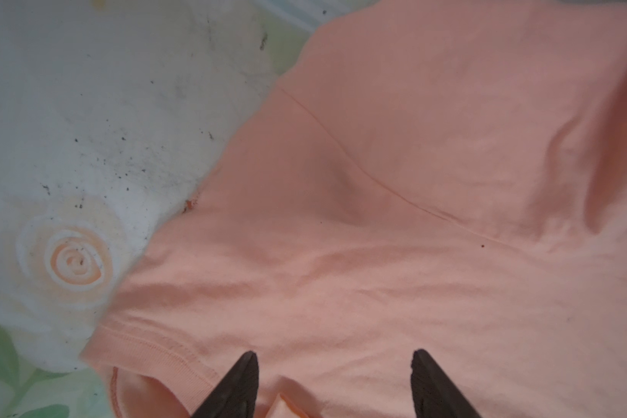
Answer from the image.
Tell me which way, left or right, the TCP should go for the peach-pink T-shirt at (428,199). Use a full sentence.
To center on the peach-pink T-shirt at (428,199), the arm must translate right.
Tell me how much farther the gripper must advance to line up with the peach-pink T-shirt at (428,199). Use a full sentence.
Looking down the gripper's axis, the fingertips are behind the peach-pink T-shirt at (428,199) by 71mm.
